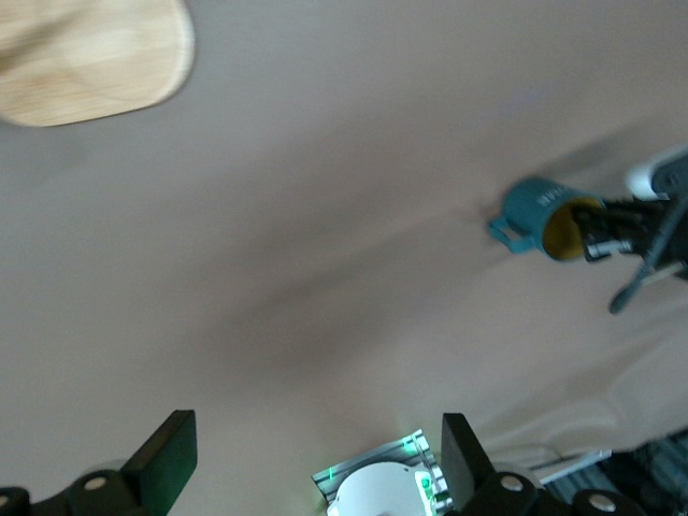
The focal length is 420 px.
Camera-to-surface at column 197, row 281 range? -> 50.8 centimetres
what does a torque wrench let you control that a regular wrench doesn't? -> How tightly a fastener is turned
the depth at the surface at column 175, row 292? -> 51.1 centimetres
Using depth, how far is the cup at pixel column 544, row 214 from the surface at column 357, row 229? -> 21.1 centimetres
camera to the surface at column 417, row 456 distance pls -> 69.9 centimetres
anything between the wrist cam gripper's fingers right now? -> No, the two dark fingers at the bottom are open with nothing gripped between them.
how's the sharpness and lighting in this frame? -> Soft and slightly blurry, dim with soft shadows
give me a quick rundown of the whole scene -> A pale, plain surface fills most of the view, with a rounded light wood piece in the top left corner and a blue mug with a yellow inside on the right. Dark mechanical parts sit by the mug's opening. Two dark gripper fingers show along the bottom, with a white device with green lights near the right one.
